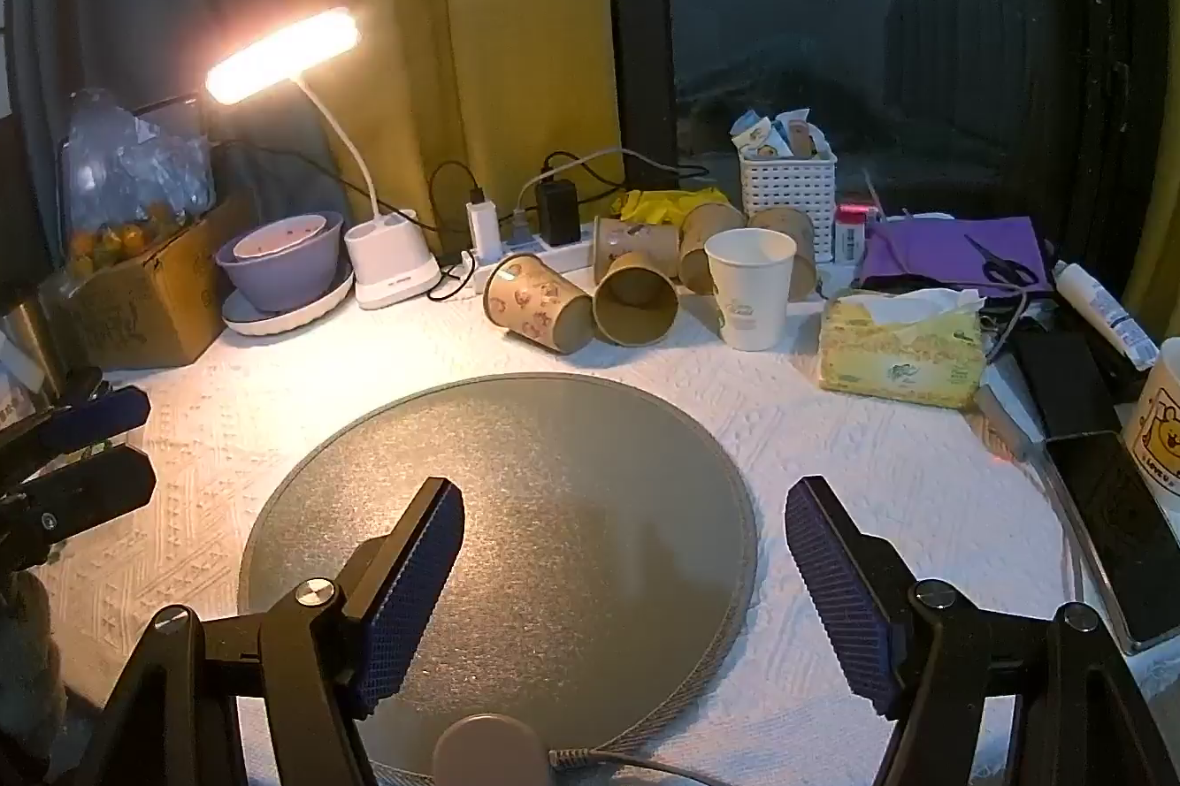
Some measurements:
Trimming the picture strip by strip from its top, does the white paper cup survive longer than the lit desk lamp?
yes

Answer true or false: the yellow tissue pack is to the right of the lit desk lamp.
true

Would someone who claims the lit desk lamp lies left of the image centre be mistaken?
no

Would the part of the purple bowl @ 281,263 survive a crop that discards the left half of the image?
no

